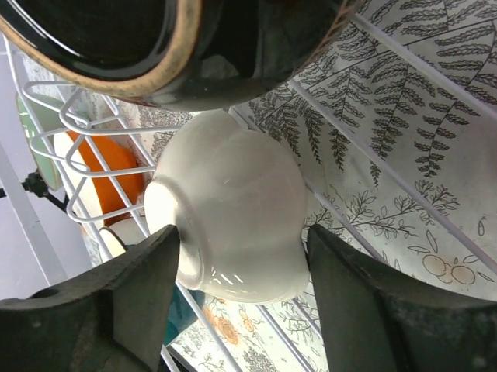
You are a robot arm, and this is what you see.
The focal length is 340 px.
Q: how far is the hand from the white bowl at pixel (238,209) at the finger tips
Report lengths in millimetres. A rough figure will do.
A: 22 mm
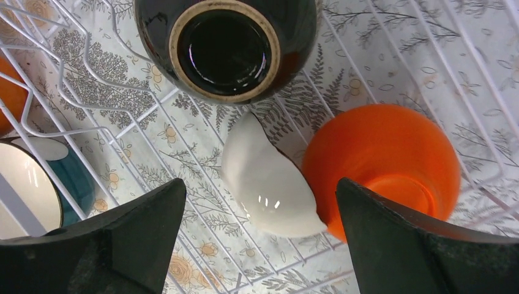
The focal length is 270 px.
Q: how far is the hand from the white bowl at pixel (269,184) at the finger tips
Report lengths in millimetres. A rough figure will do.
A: 15 mm
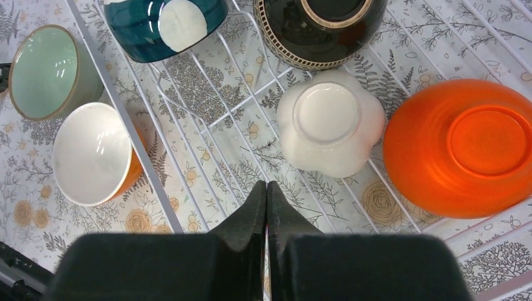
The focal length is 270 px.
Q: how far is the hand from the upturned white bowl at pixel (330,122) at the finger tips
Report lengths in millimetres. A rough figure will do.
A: 92 mm
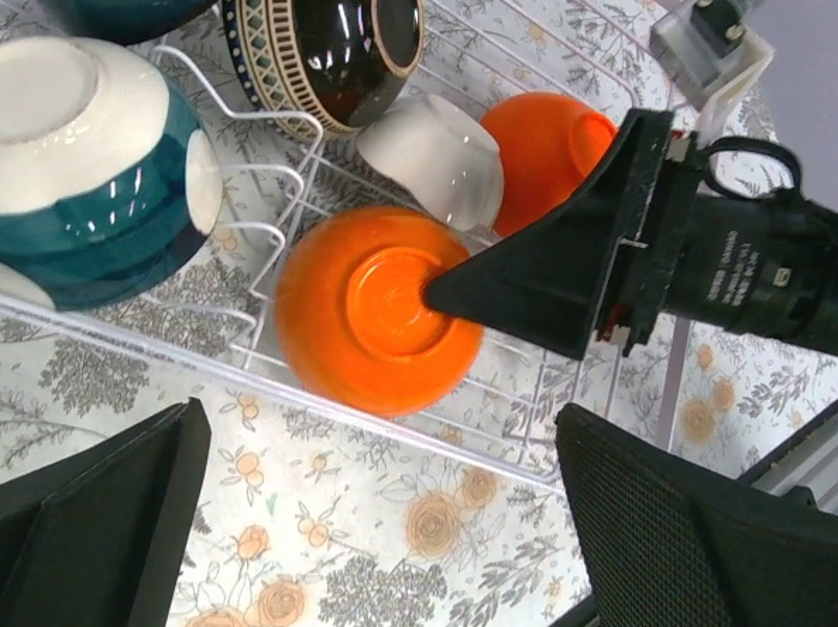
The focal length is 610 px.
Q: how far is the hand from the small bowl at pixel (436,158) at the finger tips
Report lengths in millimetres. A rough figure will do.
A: 212 mm
